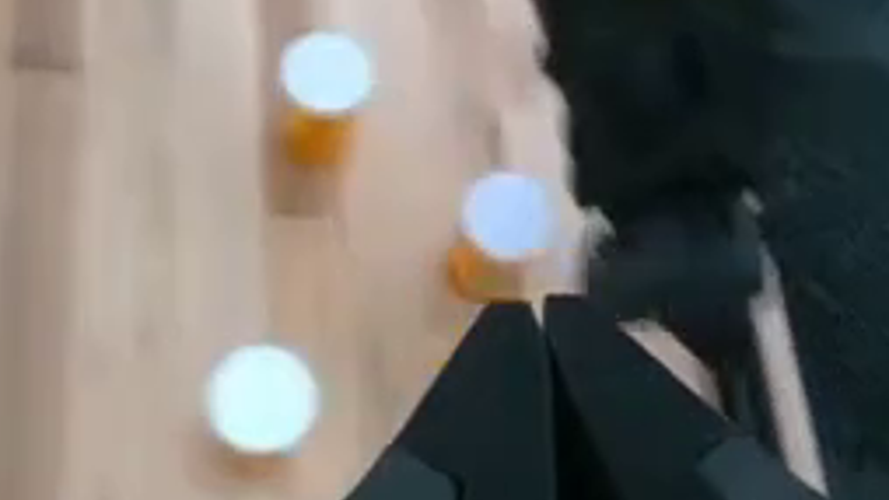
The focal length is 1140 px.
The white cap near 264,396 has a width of 5 centimetres.
